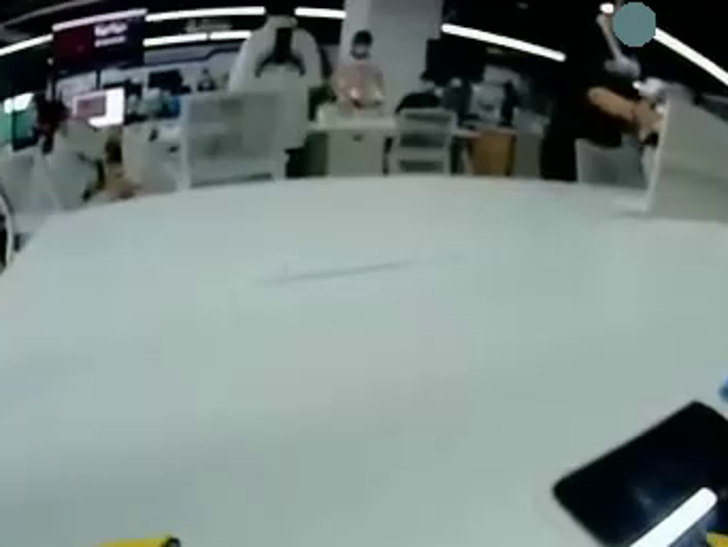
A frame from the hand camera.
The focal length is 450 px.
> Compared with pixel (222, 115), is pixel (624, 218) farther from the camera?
No.
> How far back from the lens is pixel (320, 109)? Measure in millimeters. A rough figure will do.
The z-distance from the camera to pixel (320, 109) is 3444 mm.
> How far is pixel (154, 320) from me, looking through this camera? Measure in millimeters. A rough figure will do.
As far as I can tell, pixel (154, 320) is 470 mm from the camera.
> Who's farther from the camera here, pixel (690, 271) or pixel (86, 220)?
Between pixel (690, 271) and pixel (86, 220), the object deeper in the scene is pixel (86, 220).
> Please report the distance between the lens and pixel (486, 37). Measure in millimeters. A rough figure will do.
As far as I can tell, pixel (486, 37) is 4621 mm from the camera.
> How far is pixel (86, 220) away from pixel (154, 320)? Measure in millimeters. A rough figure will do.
Straight-line distance, pixel (86, 220) to pixel (154, 320): 605 mm.
